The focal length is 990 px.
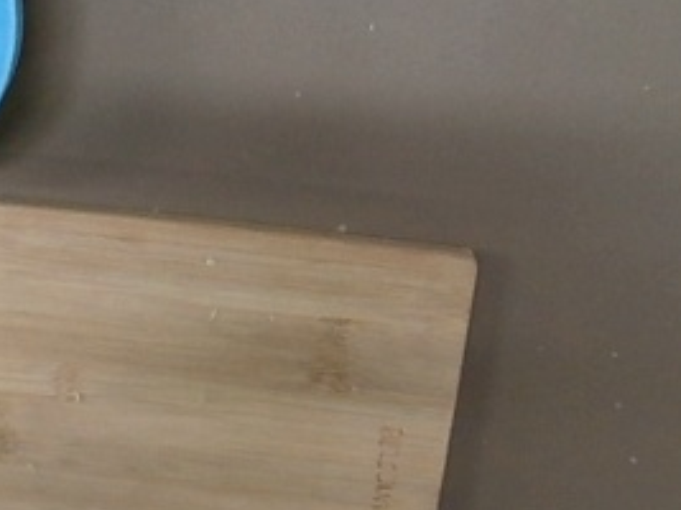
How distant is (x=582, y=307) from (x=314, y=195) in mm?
129

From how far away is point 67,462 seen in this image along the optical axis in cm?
46.3

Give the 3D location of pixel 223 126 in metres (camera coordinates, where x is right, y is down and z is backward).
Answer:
(-0.052, -0.056, -0.433)

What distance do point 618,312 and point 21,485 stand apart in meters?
0.292

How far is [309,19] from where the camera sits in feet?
1.384

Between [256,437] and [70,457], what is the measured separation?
0.302 feet

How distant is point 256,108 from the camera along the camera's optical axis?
1.415ft

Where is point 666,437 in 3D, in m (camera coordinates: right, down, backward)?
(0.149, 0.084, -0.465)

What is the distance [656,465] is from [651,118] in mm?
160

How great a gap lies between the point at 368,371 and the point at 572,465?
0.109 meters

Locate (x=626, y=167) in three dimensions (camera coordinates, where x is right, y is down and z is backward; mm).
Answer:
(119, -36, -435)

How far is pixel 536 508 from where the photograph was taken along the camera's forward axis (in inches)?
18.73

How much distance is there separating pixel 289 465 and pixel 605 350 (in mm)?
153

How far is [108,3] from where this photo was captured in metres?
0.421

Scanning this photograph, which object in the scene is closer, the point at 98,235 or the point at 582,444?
the point at 98,235

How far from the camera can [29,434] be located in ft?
1.508

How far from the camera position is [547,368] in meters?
0.458

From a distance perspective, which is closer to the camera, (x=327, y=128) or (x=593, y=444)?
(x=327, y=128)

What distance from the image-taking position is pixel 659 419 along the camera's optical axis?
18.24 inches

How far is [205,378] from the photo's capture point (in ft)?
1.475

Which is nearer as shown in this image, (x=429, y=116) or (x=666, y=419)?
(x=429, y=116)
